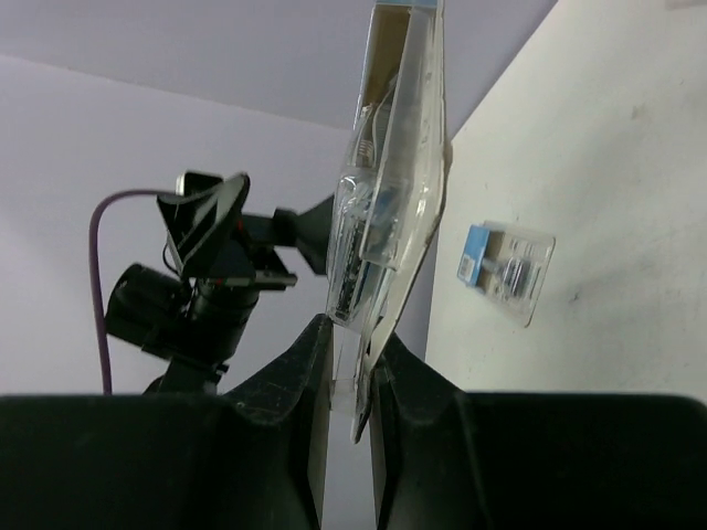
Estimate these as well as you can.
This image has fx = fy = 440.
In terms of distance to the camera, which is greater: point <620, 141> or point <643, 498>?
point <620, 141>
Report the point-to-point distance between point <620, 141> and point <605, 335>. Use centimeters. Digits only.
17.5
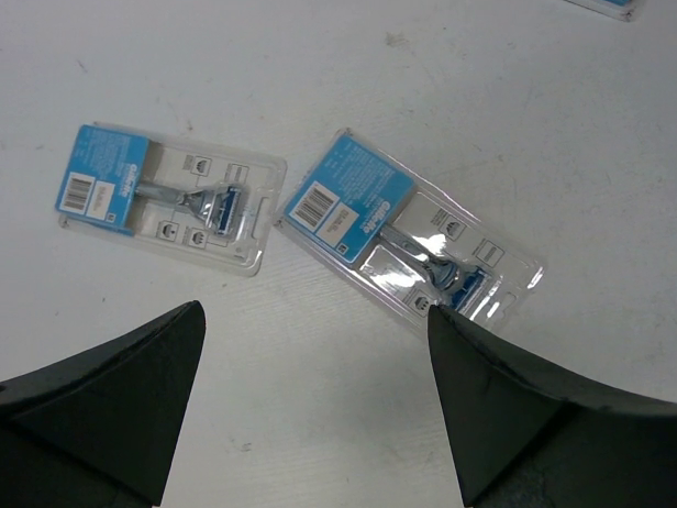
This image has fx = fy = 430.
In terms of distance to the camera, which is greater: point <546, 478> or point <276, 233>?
point <276, 233>
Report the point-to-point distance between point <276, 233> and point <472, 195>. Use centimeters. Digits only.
15.9
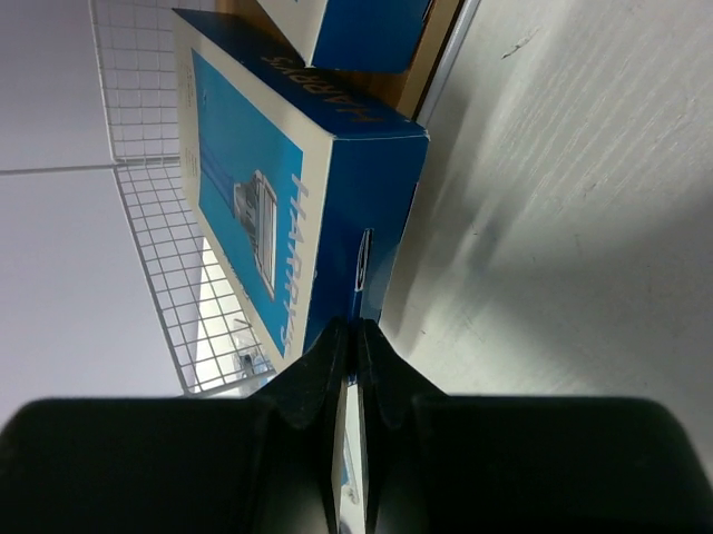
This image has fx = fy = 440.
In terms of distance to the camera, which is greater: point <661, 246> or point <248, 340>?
point <248, 340>
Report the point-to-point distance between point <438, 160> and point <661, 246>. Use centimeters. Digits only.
7.6
